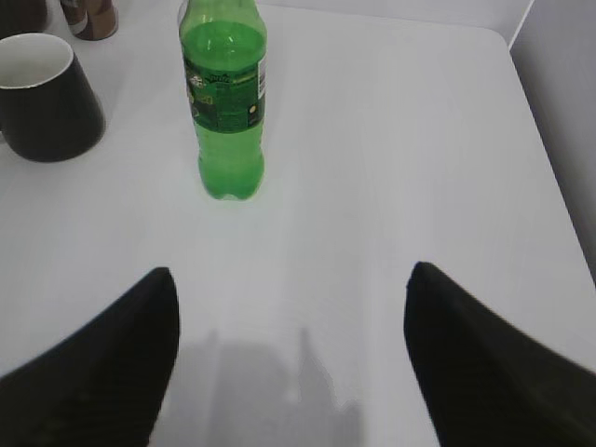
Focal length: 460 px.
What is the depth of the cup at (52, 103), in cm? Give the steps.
True size ~ 11.0 cm
Endpoints: (52, 35), (52, 160)
Size in pixels = 160 - 35 = 125 px
Depth = focal length * true size / size in pixels = 460 * 11.0 / 125 = 40.5 cm
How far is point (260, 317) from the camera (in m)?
0.35
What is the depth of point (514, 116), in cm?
50.8
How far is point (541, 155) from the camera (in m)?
0.48
